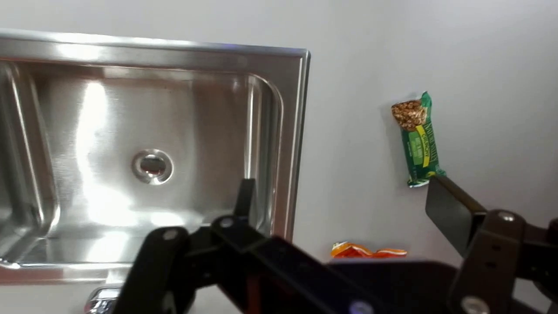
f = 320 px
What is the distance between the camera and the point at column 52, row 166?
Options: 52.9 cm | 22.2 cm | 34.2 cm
52.9 cm
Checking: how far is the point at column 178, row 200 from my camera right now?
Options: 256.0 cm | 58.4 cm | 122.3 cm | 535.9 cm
58.4 cm
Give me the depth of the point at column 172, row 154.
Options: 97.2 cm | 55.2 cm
55.2 cm
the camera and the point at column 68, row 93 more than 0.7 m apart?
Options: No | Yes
No
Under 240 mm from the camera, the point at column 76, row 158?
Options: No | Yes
No
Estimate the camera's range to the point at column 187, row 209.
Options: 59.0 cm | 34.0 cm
59.0 cm
